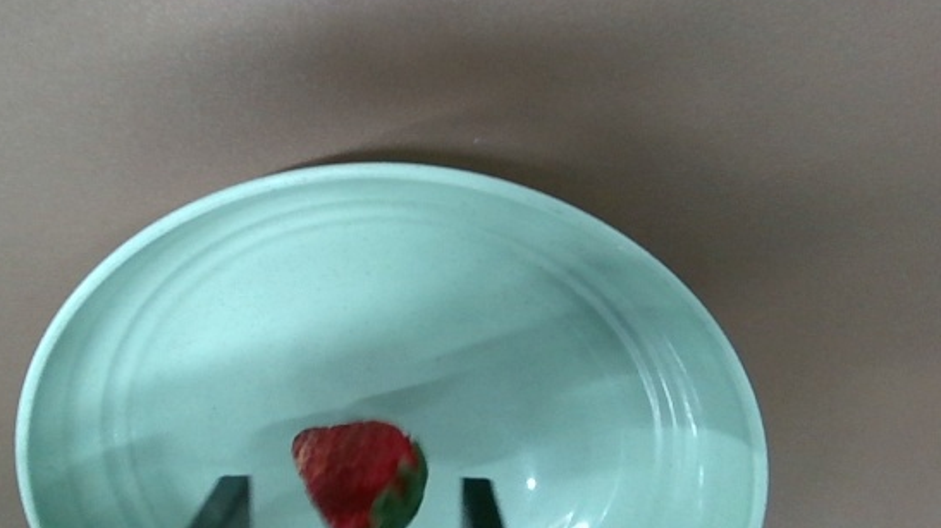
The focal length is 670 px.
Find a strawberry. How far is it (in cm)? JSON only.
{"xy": [362, 468], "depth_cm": 16.4}
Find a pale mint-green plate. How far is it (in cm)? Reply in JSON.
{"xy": [453, 305], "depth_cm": 17.6}
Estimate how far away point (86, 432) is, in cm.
18.6
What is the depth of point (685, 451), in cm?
17.7
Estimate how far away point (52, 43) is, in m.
0.159
